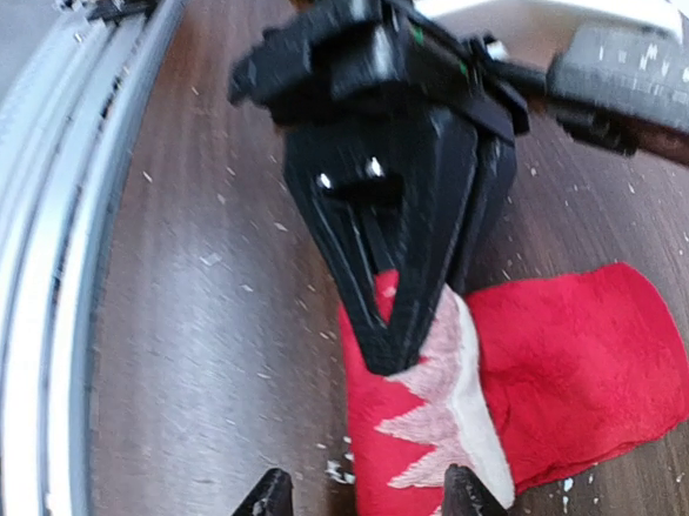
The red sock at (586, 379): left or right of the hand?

right

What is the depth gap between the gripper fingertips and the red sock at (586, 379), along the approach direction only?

approximately 4.1 centimeters

